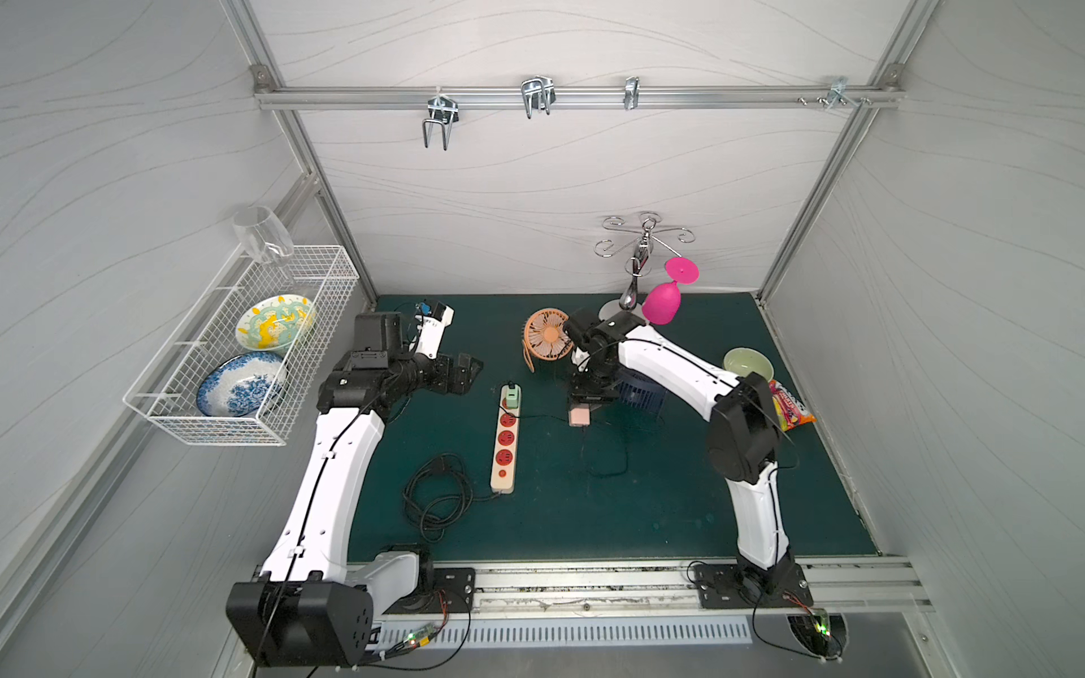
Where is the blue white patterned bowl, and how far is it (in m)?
(243, 384), 0.644 m
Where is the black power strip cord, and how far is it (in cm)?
(452, 495), 84.0 cm
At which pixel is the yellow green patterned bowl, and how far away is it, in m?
(277, 324), 0.724 m
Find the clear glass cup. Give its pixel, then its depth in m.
(256, 225), 0.647 m
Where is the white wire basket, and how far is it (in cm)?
(244, 364), 64.2 cm
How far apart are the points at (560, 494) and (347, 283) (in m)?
0.600
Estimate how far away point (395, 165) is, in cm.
95.2
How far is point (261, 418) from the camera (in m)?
0.543
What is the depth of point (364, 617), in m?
0.434
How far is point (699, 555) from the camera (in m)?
0.793
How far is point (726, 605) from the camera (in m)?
0.734
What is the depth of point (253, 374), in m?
0.649
